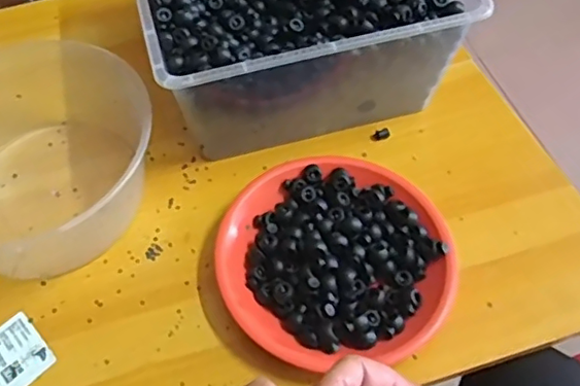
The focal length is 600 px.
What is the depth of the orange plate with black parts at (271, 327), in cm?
51.9
